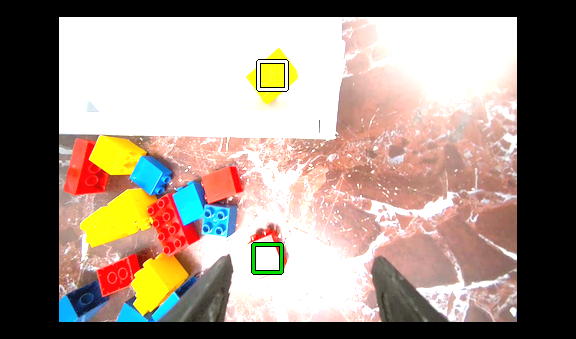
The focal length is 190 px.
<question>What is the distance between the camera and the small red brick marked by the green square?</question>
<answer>20.5 cm</answer>
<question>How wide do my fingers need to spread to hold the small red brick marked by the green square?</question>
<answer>3.6 cm</answer>
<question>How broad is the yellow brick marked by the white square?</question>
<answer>4.9 cm</answer>
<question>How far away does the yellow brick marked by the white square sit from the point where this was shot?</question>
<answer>21.0 cm</answer>
